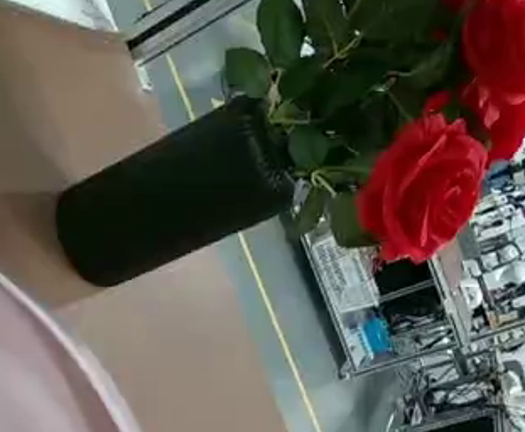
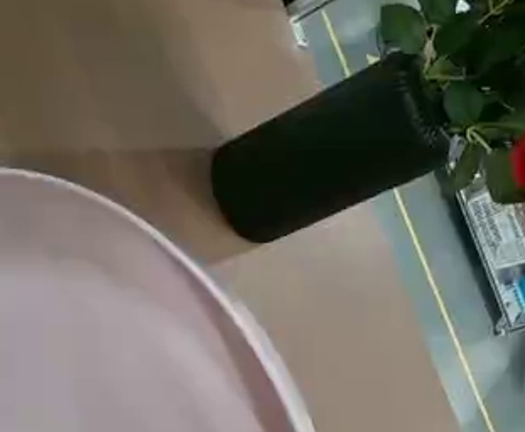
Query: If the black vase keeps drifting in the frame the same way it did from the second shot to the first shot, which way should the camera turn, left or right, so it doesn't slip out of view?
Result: Left.
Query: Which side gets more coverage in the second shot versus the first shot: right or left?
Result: Left.
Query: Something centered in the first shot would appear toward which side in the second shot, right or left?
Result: Right.
